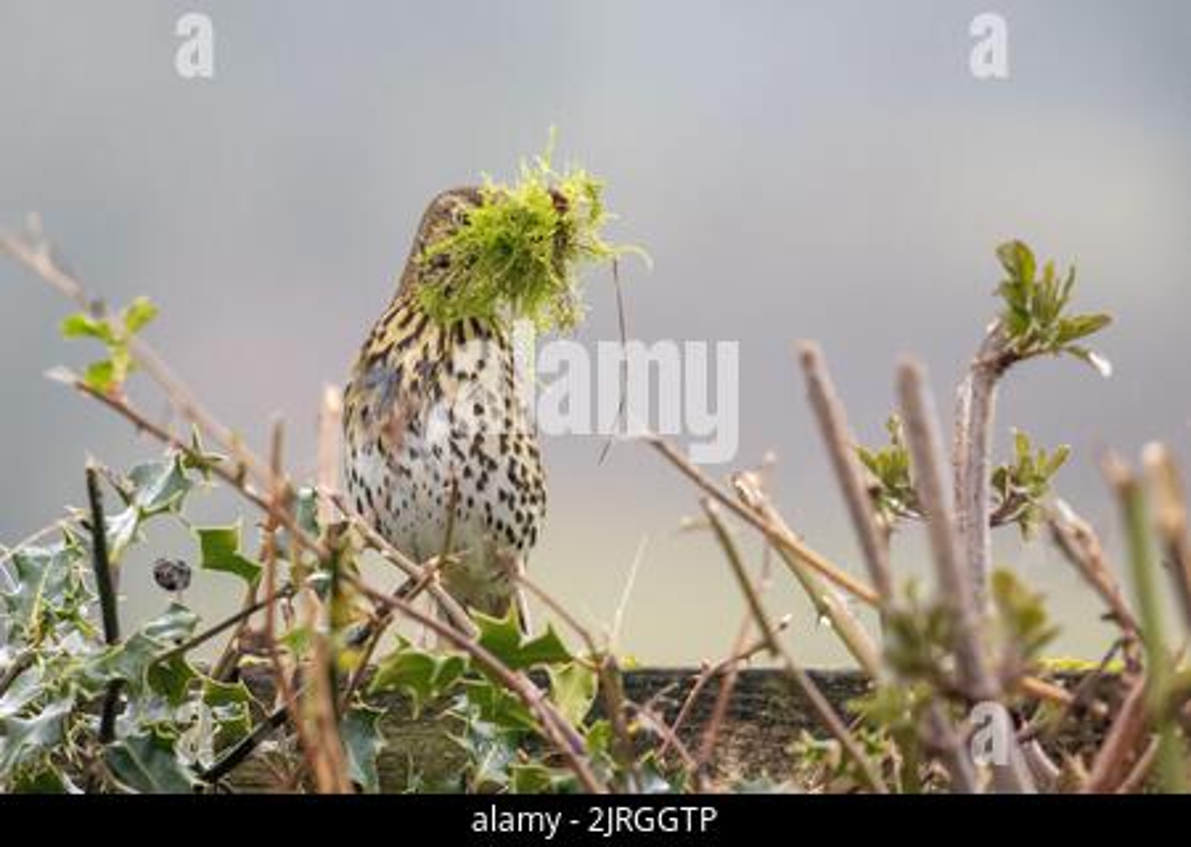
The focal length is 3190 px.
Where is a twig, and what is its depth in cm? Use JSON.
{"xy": [946, 559], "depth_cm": 106.6}
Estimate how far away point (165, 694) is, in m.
1.471
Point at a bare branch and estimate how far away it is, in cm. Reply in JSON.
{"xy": [848, 467], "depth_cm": 108.3}
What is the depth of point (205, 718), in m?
1.530
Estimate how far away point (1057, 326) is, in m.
1.391
